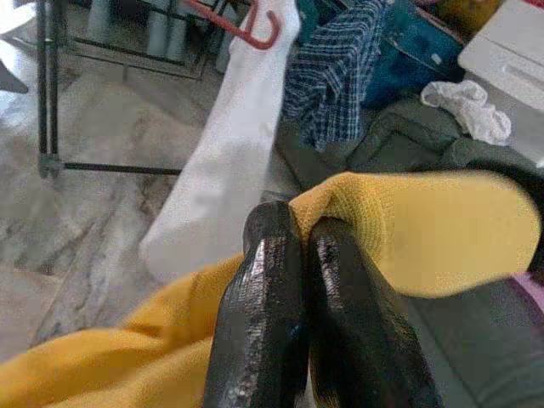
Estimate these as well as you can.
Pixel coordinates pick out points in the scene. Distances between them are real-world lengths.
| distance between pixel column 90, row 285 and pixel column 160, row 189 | 36.1 centimeters |
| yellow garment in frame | true |
